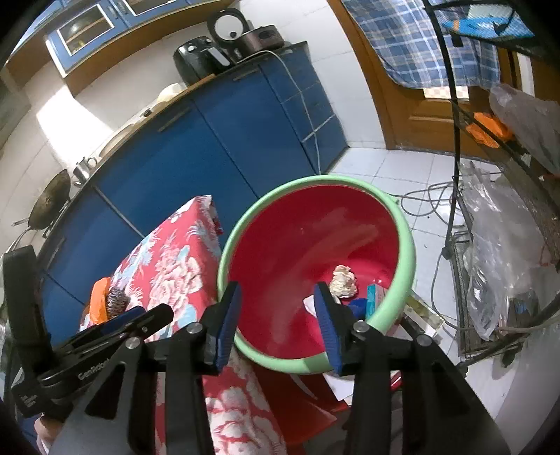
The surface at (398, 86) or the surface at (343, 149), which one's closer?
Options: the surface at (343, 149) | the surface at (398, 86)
the surface at (398, 86)
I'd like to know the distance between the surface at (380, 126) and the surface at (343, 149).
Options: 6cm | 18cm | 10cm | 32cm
32cm
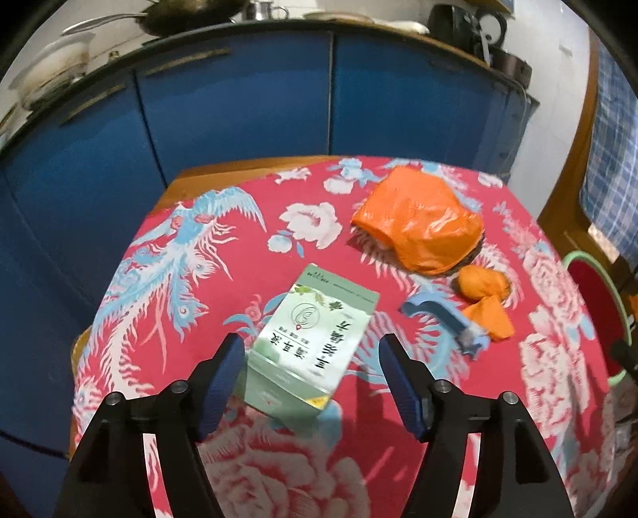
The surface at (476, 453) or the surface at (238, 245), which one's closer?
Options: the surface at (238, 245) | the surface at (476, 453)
the surface at (476, 453)
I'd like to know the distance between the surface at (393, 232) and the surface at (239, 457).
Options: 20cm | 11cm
20cm
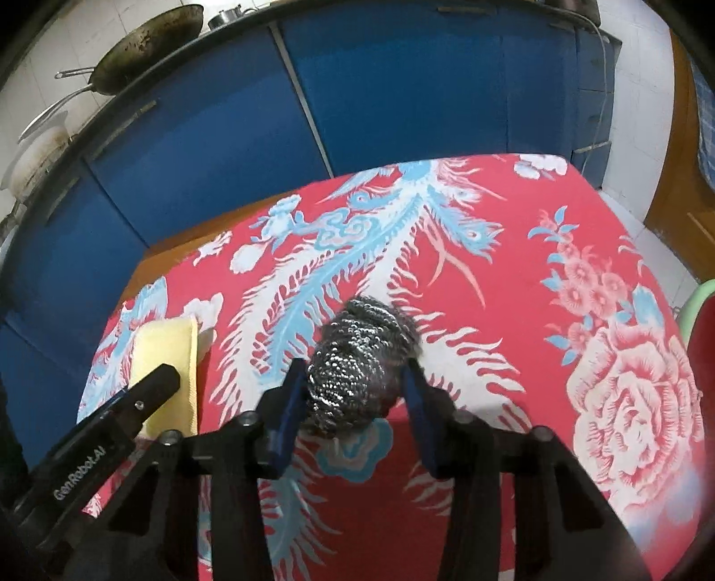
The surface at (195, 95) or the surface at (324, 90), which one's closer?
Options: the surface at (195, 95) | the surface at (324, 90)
the surface at (195, 95)
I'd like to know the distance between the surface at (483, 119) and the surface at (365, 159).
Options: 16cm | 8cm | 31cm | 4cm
31cm
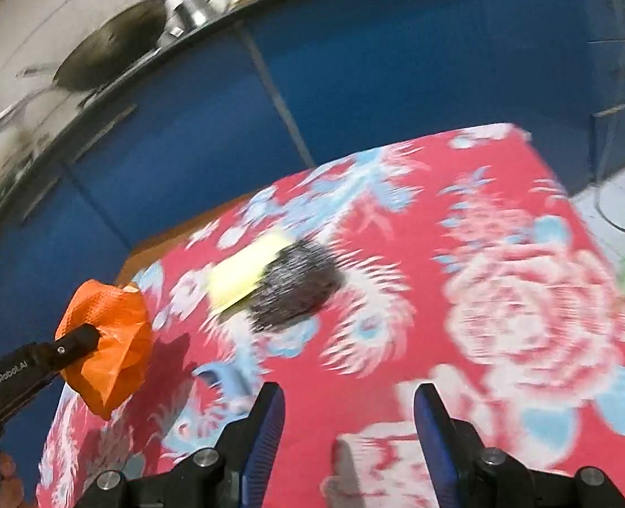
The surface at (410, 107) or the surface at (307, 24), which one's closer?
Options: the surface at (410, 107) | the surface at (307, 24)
the surface at (307, 24)
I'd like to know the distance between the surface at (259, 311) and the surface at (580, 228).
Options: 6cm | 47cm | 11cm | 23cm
23cm
